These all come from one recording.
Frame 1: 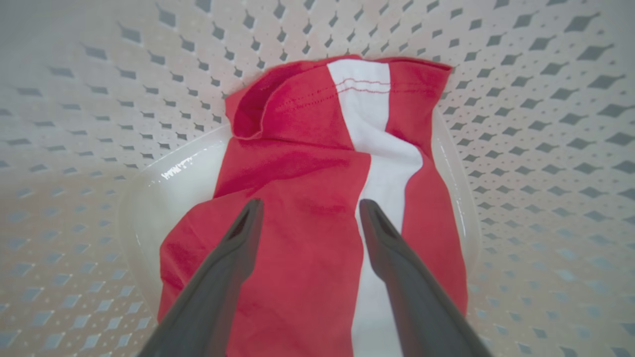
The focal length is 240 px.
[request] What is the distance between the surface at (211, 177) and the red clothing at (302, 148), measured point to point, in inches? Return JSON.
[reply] {"value_in": 2.9}
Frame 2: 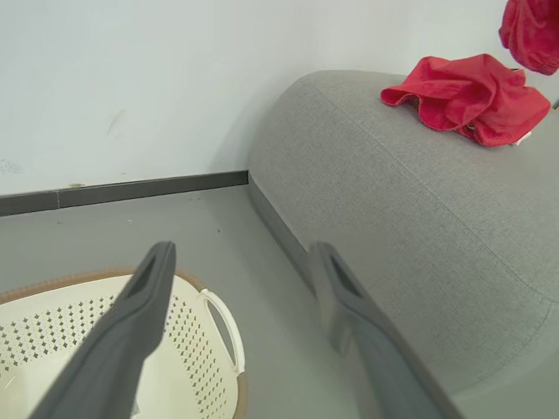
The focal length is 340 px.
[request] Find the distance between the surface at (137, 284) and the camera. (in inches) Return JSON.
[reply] {"value_in": 3.3}
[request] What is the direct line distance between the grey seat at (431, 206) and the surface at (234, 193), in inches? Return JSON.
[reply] {"value_in": 18.6}
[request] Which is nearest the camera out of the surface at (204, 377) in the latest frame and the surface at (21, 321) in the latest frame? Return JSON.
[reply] {"value": "surface at (21, 321) in the latest frame"}
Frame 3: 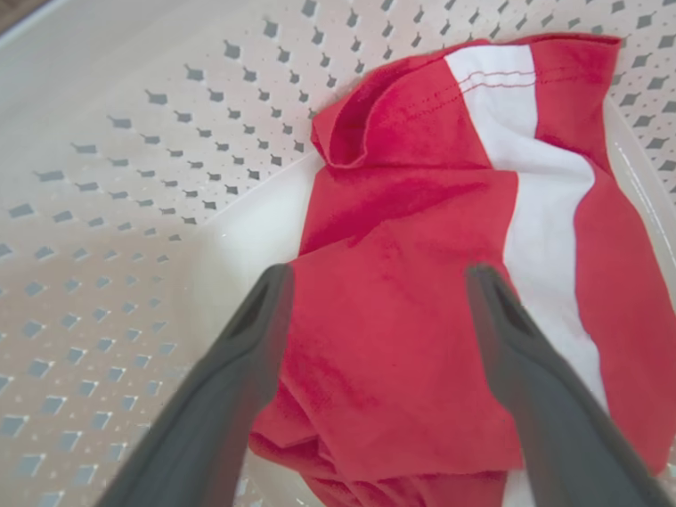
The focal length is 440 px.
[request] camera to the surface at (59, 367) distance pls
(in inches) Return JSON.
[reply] {"value_in": 7.4}
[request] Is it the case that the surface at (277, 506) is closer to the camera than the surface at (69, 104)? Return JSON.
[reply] {"value": false}
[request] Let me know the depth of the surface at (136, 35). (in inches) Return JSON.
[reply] {"value_in": 4.3}
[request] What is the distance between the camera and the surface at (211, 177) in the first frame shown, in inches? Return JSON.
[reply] {"value_in": 6.9}
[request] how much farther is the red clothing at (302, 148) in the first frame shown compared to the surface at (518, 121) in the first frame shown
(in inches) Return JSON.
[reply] {"value_in": 1.7}
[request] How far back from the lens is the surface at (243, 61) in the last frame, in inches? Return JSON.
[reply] {"value_in": 5.4}
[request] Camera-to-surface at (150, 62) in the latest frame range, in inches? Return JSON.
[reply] {"value_in": 4.7}
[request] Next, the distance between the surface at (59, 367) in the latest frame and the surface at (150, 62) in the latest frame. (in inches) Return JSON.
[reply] {"value_in": 5.2}
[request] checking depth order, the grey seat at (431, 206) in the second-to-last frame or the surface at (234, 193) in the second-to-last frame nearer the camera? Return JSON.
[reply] {"value": "grey seat at (431, 206) in the second-to-last frame"}
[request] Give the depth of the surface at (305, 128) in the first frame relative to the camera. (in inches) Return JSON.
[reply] {"value_in": 5.9}
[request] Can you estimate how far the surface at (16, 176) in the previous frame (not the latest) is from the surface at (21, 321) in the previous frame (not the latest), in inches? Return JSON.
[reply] {"value_in": 10.8}
